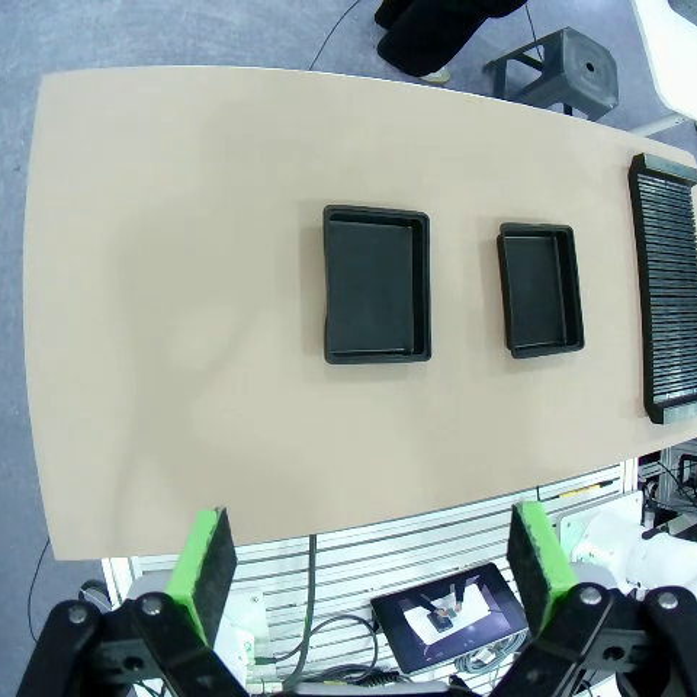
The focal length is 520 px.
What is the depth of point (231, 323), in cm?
59.5
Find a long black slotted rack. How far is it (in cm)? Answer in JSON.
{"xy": [658, 182], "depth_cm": 83.2}
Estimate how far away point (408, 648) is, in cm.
74.2
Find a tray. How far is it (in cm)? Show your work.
Pixel: (378, 311)
Edges: (376, 209), (378, 361)
Size in pixels = sqrt((378 - 376)^2 + (361 - 209)^2) = 152 px
Actual size: about 19.0 cm
Distance from the camera = focal length * actual size / size in pixels = 520 * 19.0 / 152 = 65.0 cm
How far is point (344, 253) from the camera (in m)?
0.642
